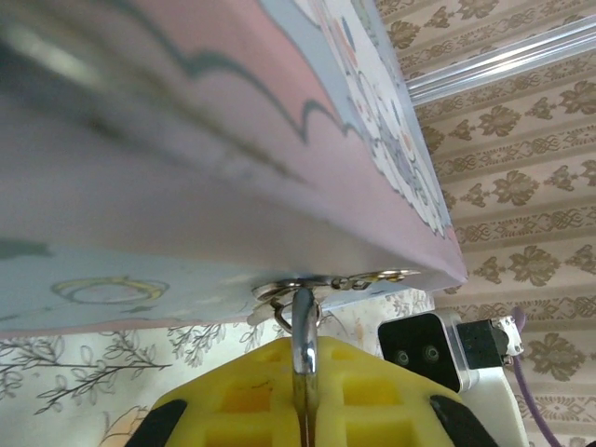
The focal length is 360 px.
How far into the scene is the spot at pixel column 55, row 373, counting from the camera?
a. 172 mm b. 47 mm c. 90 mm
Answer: c
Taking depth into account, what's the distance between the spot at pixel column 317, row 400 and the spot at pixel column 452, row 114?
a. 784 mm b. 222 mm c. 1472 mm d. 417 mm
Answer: a
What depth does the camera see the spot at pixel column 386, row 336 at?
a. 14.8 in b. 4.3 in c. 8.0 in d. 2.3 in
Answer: c
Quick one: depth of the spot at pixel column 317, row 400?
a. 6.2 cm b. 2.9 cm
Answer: a
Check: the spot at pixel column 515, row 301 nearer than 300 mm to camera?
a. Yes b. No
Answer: b
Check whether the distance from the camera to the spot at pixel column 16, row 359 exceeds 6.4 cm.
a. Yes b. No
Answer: a
